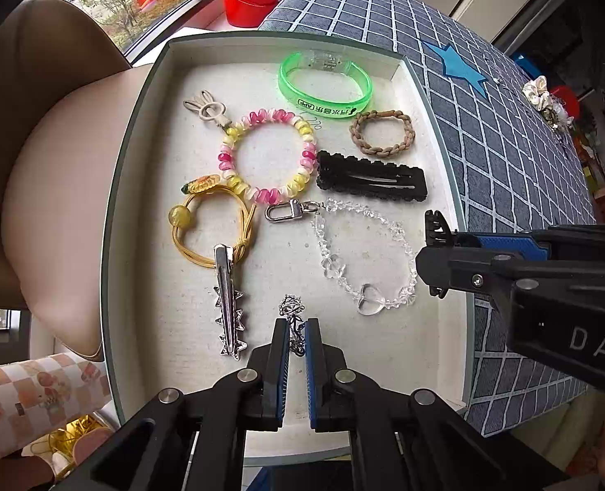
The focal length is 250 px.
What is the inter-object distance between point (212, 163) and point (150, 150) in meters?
0.050

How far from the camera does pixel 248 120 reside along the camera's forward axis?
15.7 centimetres

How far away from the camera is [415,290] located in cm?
15.9

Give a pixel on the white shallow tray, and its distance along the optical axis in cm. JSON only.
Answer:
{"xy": [131, 153], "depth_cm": 12.3}

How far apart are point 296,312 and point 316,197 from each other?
0.071m

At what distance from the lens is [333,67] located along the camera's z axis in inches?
7.26

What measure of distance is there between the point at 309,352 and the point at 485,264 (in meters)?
0.075

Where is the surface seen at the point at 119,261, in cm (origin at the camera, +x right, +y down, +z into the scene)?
(-10.1, 0.7, 11.4)

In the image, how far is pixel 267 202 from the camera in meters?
0.147

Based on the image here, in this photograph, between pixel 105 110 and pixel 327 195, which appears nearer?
pixel 327 195

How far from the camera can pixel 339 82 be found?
0.612 feet

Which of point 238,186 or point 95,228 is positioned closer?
point 238,186

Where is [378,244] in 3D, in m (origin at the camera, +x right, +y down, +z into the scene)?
(0.049, -0.001, 0.160)

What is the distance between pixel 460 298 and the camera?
139 millimetres

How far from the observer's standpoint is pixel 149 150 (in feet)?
0.475

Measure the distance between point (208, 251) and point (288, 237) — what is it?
48mm

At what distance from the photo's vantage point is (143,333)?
12.5 centimetres

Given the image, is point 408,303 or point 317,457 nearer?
point 317,457
